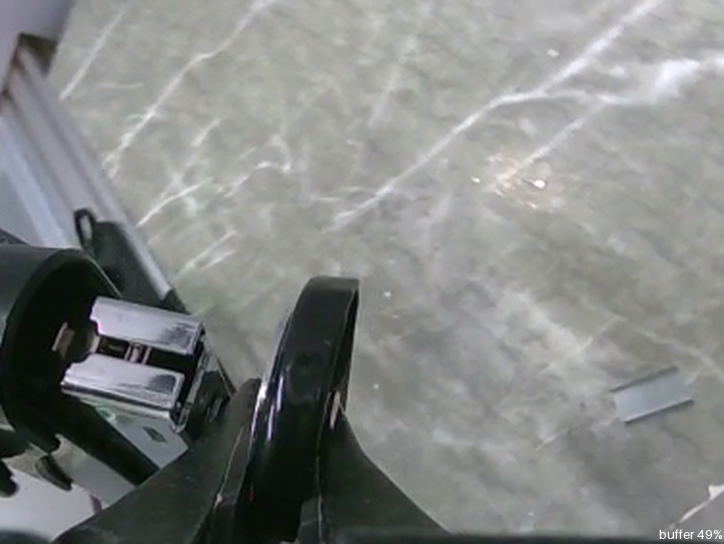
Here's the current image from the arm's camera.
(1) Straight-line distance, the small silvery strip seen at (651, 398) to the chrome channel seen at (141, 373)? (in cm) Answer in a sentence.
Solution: They're about 22.4 cm apart.
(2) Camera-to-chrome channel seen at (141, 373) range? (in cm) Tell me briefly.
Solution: Looks like 10.0 cm.
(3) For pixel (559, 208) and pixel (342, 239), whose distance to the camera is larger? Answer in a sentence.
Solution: Pixel (342, 239) is more distant.
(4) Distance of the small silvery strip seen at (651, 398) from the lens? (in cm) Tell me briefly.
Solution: 27.7 cm, roughly.
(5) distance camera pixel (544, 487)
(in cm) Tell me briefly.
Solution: 30.4 cm from the camera.
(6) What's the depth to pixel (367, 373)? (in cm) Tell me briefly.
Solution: Close to 36.3 cm.
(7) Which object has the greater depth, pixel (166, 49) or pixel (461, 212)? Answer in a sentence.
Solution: The farther one is pixel (166, 49).
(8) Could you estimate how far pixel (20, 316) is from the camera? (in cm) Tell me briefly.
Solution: Close to 9.9 cm.
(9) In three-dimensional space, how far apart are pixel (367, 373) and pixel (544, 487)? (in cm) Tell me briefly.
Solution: Around 10.0 cm.
